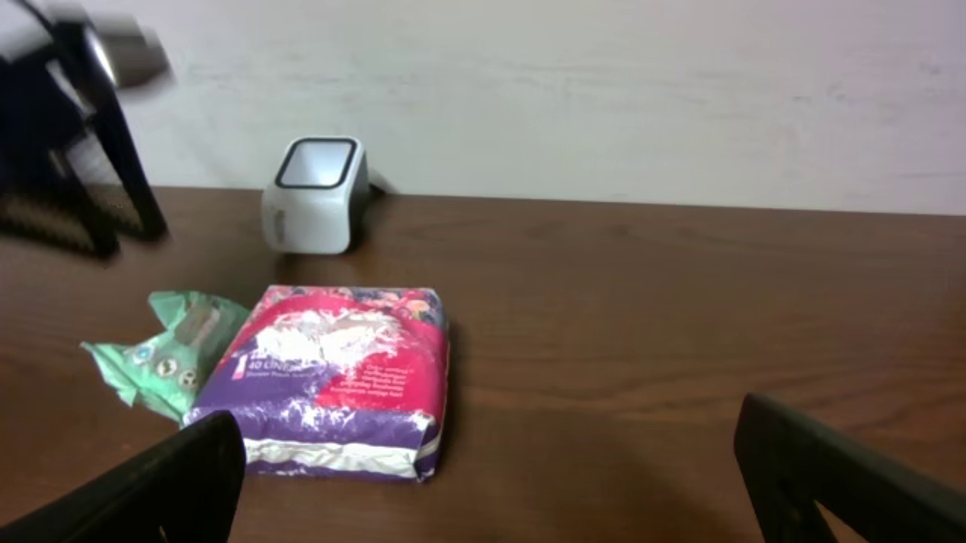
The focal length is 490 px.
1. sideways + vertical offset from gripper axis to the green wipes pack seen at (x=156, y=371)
left: 193 mm; down: 105 mm
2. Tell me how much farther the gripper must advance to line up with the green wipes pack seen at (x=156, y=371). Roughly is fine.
~165 mm
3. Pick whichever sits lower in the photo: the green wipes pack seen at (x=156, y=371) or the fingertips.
the fingertips
